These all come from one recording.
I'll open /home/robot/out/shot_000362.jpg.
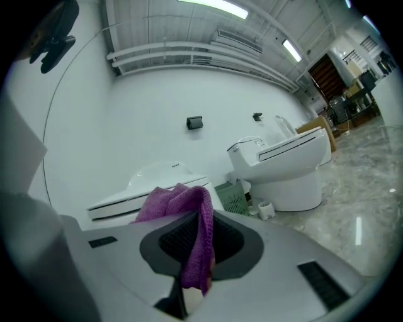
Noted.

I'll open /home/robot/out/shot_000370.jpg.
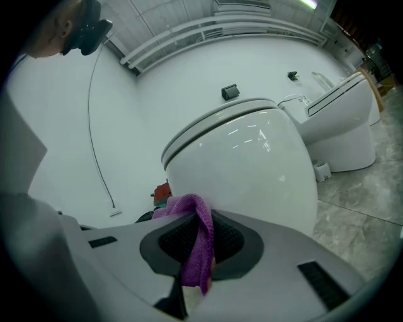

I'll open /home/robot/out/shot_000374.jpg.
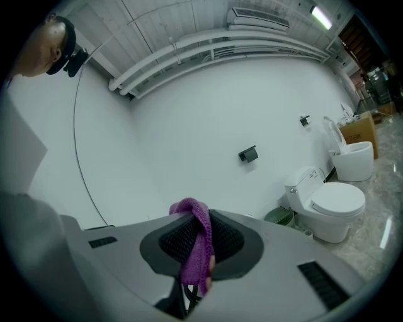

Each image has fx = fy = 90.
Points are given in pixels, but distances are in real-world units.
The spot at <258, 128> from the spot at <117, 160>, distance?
1556mm.
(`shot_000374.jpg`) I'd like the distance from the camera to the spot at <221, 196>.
1024mm.
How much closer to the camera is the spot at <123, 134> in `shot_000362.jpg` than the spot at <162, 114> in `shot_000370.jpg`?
216mm.
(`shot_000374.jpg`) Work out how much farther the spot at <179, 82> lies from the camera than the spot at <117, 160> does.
466mm.
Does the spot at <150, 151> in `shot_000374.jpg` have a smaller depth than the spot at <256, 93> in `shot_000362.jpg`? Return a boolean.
True
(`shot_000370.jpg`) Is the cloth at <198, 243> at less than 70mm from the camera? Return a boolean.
False
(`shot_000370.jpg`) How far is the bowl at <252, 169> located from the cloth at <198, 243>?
106mm.
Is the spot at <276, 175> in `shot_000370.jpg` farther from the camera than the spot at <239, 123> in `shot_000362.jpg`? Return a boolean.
False
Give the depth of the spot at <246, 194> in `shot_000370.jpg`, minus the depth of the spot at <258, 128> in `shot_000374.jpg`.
-924mm.
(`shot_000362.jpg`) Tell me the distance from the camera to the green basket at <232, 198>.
655mm.
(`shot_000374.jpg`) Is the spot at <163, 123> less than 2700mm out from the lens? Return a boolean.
True
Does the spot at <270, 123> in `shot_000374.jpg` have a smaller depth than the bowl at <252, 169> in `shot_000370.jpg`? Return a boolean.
False
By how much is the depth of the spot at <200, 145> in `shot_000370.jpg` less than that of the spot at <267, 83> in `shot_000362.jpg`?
2162mm.
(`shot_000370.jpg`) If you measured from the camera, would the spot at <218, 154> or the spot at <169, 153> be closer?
The spot at <218, 154>.
